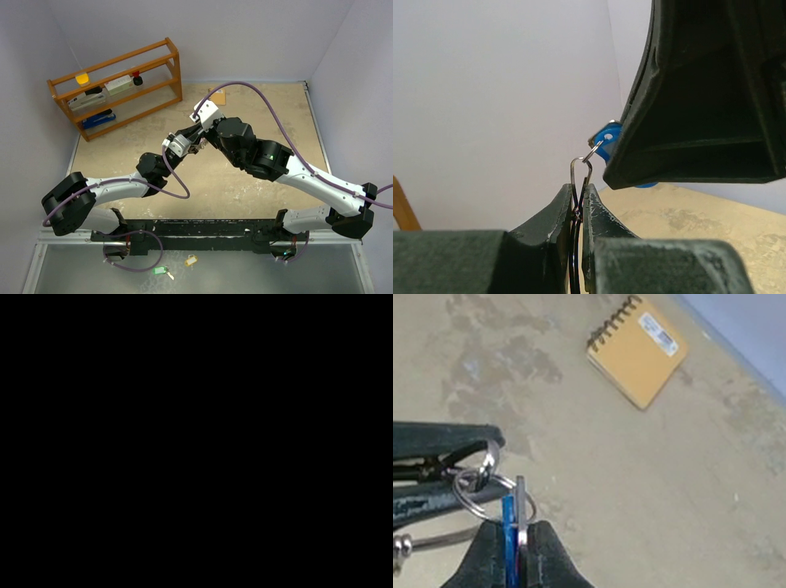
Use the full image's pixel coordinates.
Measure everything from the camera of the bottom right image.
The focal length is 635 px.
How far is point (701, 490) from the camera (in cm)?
62.5
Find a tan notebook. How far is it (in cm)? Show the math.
Position in the image: (635, 351)
Opposite edges: (607, 319), (667, 380)
Apparent size = √((667 - 607)² + (380 - 319)²) = 86 px
True size ≈ 8.6 cm
Depth = focal length × true size / apparent size = 635 × 8.6 / 86 = 63.5 cm
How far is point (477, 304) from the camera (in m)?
0.582
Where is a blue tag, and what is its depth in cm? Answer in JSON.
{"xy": [509, 514], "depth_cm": 13.2}
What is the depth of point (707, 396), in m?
0.669
